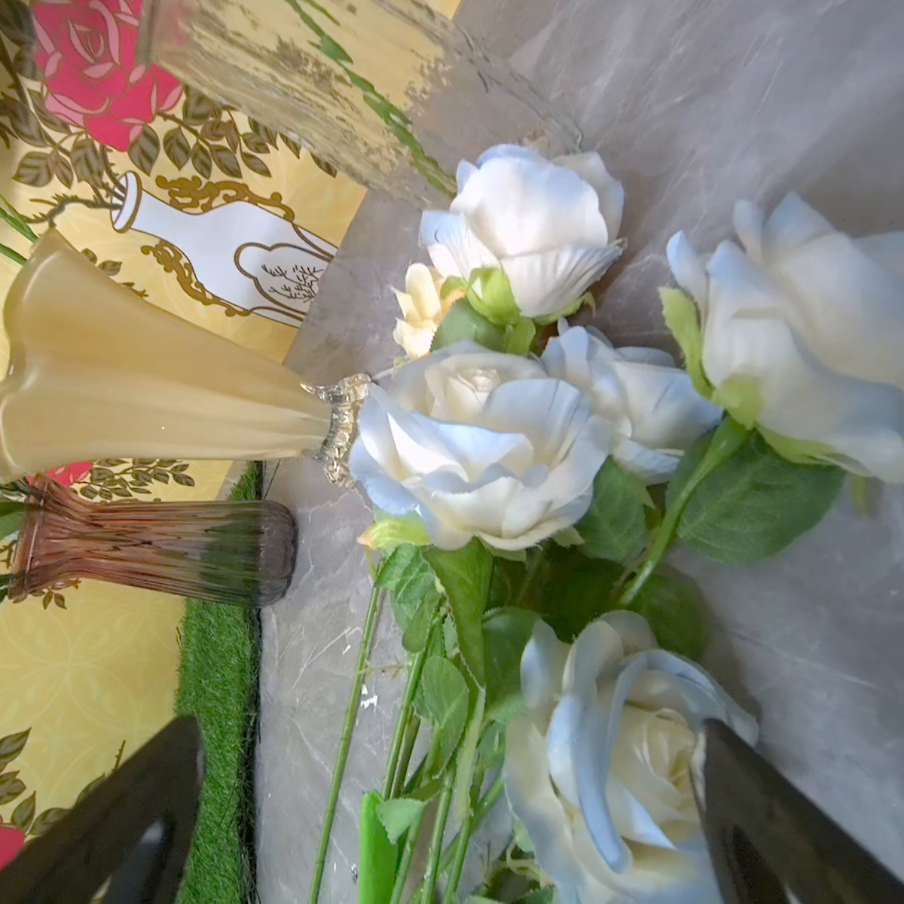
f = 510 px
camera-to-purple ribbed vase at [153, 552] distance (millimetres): 448
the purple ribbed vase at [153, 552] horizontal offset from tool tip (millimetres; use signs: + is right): -255
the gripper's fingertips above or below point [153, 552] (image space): below
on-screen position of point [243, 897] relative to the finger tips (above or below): below
